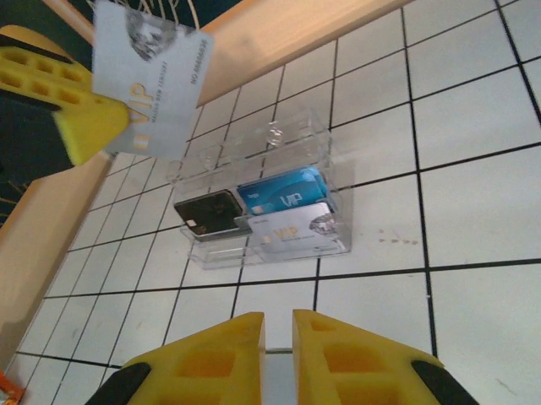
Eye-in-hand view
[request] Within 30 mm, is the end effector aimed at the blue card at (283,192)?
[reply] No.
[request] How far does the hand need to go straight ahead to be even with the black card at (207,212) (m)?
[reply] Approx. 0.263 m.
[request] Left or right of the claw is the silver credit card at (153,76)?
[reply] Going by the photo, left.
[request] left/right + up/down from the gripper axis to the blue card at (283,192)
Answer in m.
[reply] Go 0.010 m right and 0.060 m down.
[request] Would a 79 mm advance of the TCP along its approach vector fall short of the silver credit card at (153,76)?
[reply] Yes.
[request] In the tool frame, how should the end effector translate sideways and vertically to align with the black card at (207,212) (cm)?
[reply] Go 7.3 cm left and 10.0 cm down.
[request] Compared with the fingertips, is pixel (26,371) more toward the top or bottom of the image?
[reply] Pixel (26,371) is closer to the bottom edge than the fingertips.
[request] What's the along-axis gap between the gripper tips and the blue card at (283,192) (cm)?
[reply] The blue card at (283,192): 22.5 cm.
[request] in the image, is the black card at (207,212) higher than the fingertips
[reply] Yes.
